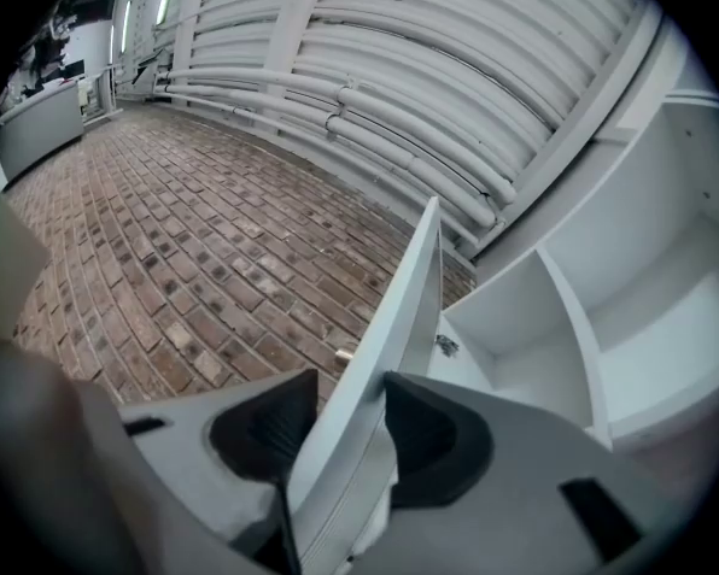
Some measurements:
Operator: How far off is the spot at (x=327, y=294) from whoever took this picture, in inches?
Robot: Roughly 20.2in from the viewpoint.
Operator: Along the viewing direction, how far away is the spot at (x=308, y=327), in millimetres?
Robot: The spot at (x=308, y=327) sits about 440mm away.
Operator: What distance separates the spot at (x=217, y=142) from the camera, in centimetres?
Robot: Close to 74.6cm.
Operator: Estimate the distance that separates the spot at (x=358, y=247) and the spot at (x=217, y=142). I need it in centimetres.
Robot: The distance is about 111.0cm.
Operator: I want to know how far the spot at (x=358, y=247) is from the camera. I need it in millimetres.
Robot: 679mm from the camera.
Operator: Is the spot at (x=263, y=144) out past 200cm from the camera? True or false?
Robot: False
